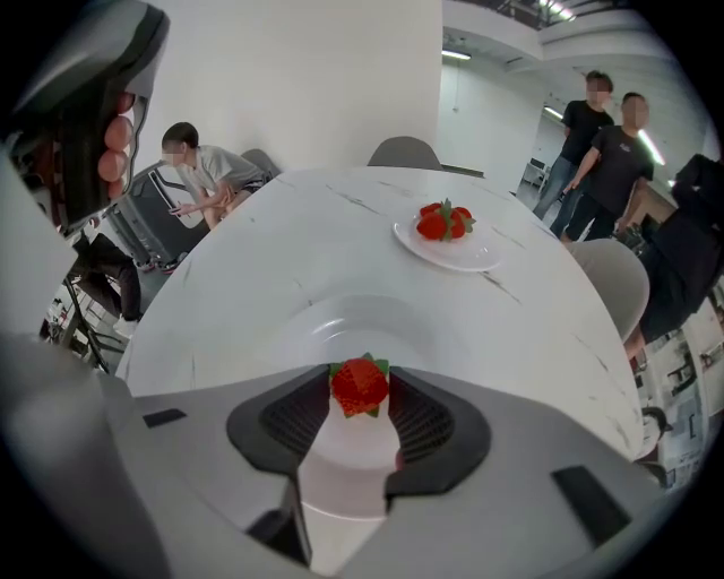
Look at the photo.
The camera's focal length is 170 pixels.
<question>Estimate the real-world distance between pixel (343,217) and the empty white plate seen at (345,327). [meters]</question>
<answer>0.190 meters</answer>
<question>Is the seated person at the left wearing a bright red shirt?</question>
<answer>No, the shirt is light grey.</answer>
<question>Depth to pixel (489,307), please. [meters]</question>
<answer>0.151 meters</answer>
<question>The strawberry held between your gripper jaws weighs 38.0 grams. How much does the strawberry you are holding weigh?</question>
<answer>The strawberry you asked about weighs 38.0 grams.</answer>
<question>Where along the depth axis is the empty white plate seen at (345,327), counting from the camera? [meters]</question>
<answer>0.150 meters</answer>
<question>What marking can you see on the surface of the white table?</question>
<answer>Grey marble-like veins</answer>
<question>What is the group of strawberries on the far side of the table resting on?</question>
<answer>The strawberries are resting on a white plate on the table.</answer>
